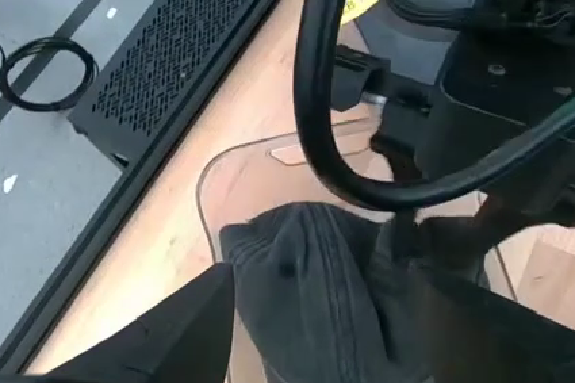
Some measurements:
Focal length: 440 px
(1) Does the hand's line of travel pass the hat @ 311,305 at a distance of 4.9 cm or less? Return a boolean.
Solution: False
(2) Along the approach direction, how far is the hat @ 311,305 past the fingertips? Answer in centimetres. Leave out the unit.
Solution: 12.1
